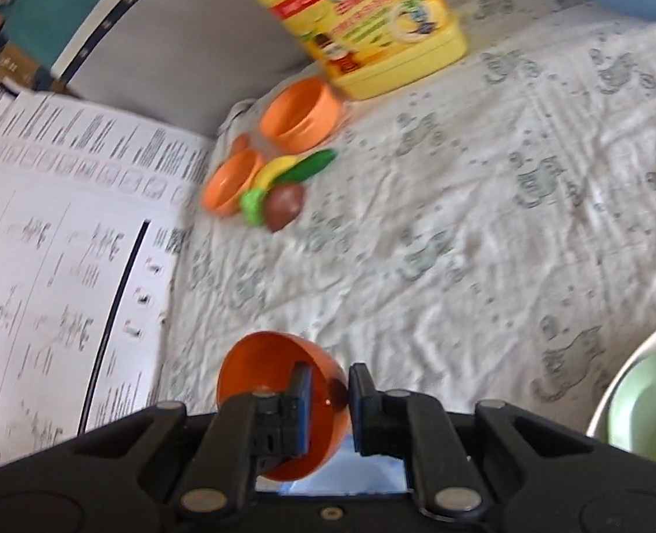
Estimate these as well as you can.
**Question:** Of the two, the spot at (x=476, y=31) and the spot at (x=532, y=236), which is closest to the camera? Return JSON.
**Answer:** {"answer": "spot at (x=532, y=236)"}

**Question:** Taking the spot at (x=551, y=181) as the reference, how far behind it is the spot at (x=131, y=293) in depth, in cm? Return JSON.
**Answer:** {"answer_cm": 27.4}

**Question:** Estimate the camera's range to the spot at (x=367, y=153). [cm] Return JSON.
**Answer:** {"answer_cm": 40.3}

**Question:** Say the depth of the spot at (x=483, y=20). [cm] Return JSON.
**Answer:** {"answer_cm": 37.9}

**Question:** Does the gap between the lens and the spot at (x=6, y=344) exceed 71 cm? Return JSON.
**Answer:** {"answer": false}

